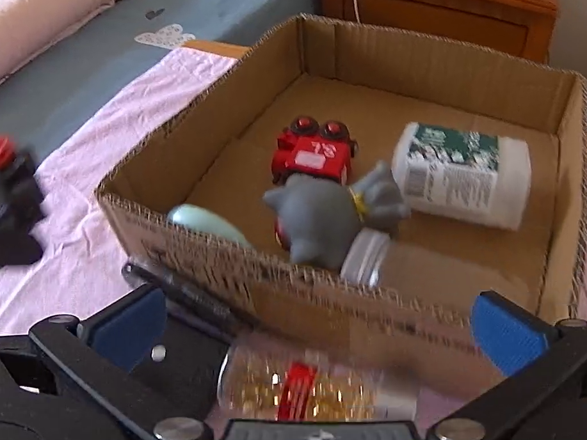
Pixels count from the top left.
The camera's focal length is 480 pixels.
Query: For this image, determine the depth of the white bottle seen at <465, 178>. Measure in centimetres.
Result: Somewhere near 26.7cm.
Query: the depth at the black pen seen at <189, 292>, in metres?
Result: Approximately 0.252m.
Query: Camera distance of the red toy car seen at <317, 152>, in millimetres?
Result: 307mm or so.
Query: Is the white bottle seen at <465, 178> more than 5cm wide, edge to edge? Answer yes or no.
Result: yes
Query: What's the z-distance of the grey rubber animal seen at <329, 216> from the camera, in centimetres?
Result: I'd say 25.8cm.
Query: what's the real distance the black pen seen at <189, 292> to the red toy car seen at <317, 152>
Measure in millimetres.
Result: That's roughly 120mm.
